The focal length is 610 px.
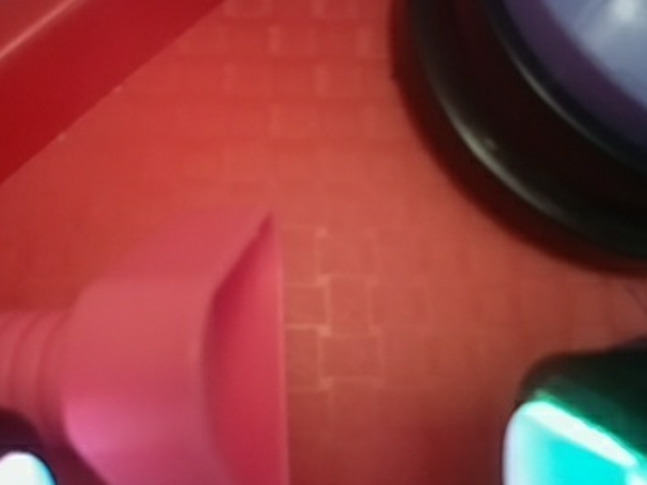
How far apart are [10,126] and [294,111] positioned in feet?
0.155

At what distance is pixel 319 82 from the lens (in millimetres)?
109

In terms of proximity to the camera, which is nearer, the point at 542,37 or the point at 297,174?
the point at 542,37

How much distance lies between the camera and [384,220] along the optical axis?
0.105 metres

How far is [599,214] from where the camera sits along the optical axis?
0.096 meters

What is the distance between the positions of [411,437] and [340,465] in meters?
0.012

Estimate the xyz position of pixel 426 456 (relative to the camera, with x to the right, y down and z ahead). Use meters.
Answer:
(0.016, 0.034, 0.097)

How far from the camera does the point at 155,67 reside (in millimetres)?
106

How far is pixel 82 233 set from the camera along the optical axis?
0.098 m

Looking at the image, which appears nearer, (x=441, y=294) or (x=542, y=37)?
(x=542, y=37)

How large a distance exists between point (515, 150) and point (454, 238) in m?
0.019

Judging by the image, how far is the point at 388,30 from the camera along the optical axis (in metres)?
0.113

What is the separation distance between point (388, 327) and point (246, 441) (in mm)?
30

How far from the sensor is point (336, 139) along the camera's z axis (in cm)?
10.7

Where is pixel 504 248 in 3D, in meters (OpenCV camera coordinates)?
(0.031, 0.001, 0.106)

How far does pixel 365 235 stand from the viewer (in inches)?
4.08

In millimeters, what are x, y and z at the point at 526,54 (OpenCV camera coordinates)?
(29, -26, 86)

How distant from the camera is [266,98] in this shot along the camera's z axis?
10.7 centimetres

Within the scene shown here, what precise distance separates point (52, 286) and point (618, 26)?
0.092m

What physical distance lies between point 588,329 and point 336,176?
50 mm
